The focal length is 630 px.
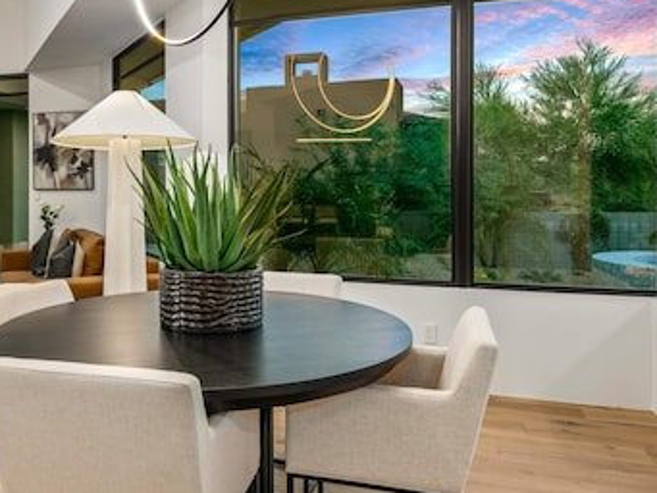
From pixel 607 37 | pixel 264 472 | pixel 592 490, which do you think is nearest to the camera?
pixel 264 472

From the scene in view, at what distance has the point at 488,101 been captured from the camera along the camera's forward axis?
12.4 ft

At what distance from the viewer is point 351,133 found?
13.1ft

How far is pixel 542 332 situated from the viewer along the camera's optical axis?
3.72 metres

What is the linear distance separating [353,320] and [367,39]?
7.70 feet

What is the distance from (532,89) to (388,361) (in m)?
2.56

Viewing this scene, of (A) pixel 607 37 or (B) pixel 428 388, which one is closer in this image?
(B) pixel 428 388

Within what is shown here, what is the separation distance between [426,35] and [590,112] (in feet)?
3.26

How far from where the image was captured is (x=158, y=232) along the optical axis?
192 cm

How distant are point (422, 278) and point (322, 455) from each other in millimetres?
2203

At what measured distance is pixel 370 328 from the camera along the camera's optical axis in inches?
80.3

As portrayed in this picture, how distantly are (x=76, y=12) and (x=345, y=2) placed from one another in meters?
1.92

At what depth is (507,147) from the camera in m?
3.78

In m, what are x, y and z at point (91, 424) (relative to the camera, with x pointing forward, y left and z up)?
(1.33, 0.51, -0.39)

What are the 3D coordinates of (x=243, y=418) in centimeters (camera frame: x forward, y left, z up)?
(171, 23, -46)

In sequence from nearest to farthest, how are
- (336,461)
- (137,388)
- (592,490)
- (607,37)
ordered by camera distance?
(137,388) < (336,461) < (592,490) < (607,37)

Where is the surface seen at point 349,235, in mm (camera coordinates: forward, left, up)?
(4066, -115, 75)

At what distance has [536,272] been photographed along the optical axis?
3811 millimetres

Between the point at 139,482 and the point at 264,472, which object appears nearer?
the point at 139,482

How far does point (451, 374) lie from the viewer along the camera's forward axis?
6.45 ft

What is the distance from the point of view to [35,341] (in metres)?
1.68

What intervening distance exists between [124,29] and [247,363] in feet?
13.1

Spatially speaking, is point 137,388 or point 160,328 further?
point 160,328
